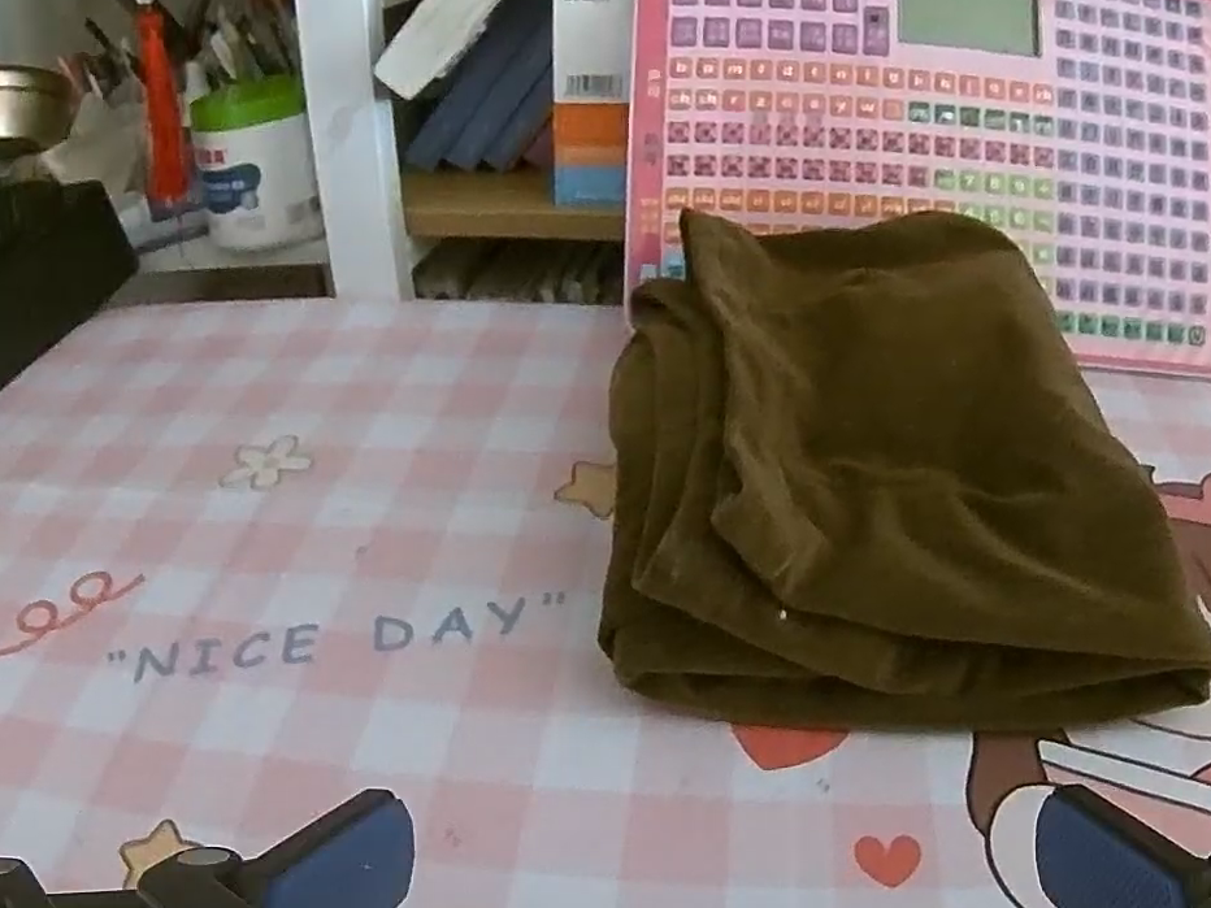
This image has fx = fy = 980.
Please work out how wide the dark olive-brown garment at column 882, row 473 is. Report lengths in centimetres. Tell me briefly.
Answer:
About 15.6 cm, judging by the image.
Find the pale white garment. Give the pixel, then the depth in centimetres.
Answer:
I can't find the pale white garment in this picture.
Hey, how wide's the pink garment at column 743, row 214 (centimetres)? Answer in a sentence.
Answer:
I'd need a view that shows the pink garment, and this one doesn't.
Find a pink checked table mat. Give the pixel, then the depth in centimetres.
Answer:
column 207, row 499, 33.7 cm
